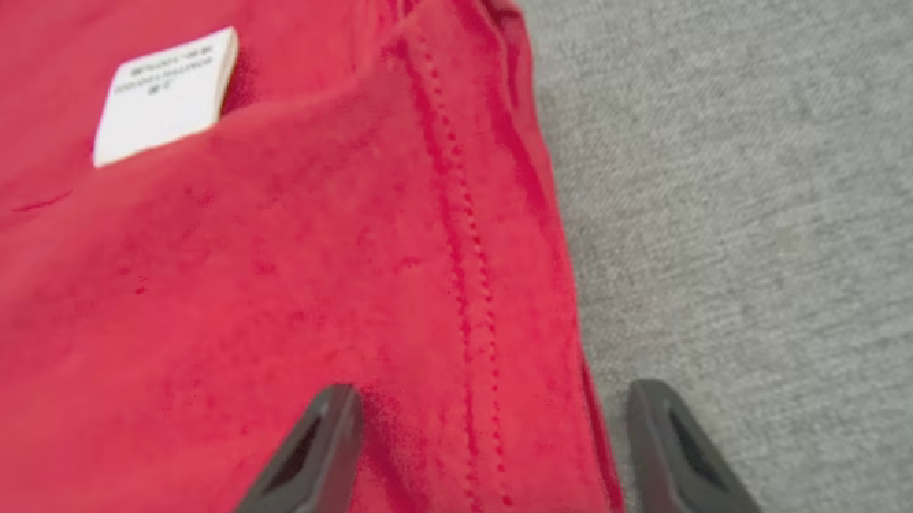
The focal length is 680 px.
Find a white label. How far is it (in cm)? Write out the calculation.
Position in the image: (171, 82)
Endpoints: (100, 118), (232, 73)
Span in pixels = sqrt((232 - 100)^2 + (118 - 73)^2) = 139 px
True span: about 2.8 cm
Distance from the camera = focal length * true span / span in pixels = 680 * 2.8 / 139 = 13.7 cm
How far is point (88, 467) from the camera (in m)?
0.11
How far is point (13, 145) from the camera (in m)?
0.15
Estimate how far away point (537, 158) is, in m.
0.10
